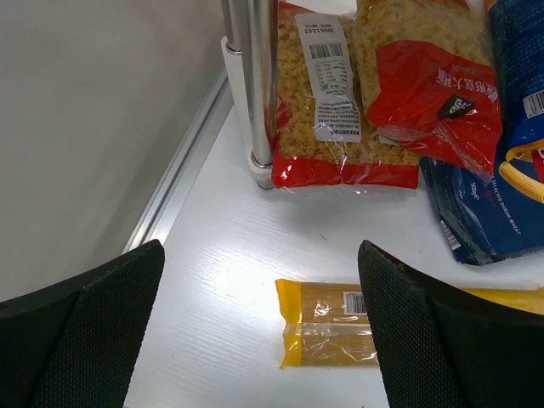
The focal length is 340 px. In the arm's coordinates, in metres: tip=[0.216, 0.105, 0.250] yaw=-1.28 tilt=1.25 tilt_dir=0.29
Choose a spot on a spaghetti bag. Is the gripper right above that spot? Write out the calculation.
Spaghetti bag: at (327, 334)
Going straight down, the gripper lands at: (267, 299)
Gap right in the image ~ 0.063 m
Gap up in the image ~ -0.038 m
Image right, in the arm's axes = (cos(yaw), sin(yaw)) = (cos(-1.28), sin(-1.28)) = (0.287, -0.958)
Image up, in the arm's axes = (-sin(yaw), cos(yaw)) = (0.958, 0.287)
Move = gap right * image right + gap up * image up = 0.063 * (0.287, -0.958) + (-0.038) * (0.958, 0.287) = (-0.018, -0.071) m
New position = tip + move = (0.216, 0.105) + (-0.018, -0.071) = (0.198, 0.034) m
Length of the move = sqrt((-0.018)**2 + (-0.071)**2) = 0.073 m
Lined up (within 0.02 m)? 0.073 >= 0.02, so no
